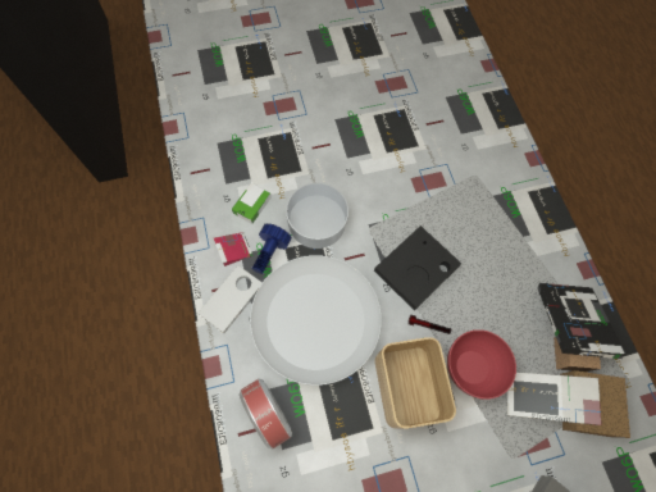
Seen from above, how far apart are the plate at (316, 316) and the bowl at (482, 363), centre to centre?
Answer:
approx. 9.3 inches
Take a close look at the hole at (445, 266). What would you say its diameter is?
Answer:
approx. 0.7 inches
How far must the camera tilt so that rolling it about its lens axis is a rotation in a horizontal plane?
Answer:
approx. 21°
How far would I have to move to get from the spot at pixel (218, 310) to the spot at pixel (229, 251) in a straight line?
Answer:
approx. 3.6 inches
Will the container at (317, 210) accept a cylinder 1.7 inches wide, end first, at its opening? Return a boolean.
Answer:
true
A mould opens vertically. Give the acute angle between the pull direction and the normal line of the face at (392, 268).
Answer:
approx. 0°
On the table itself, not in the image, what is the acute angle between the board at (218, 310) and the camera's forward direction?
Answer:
approx. 31°
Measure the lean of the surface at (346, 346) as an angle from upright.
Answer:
approx. 89°
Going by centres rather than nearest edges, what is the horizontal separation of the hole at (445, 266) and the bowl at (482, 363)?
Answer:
approx. 5.9 inches
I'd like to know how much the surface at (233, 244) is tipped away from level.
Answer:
approx. 23°
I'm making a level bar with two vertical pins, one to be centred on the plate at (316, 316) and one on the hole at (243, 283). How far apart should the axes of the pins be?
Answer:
approx. 4.8 inches
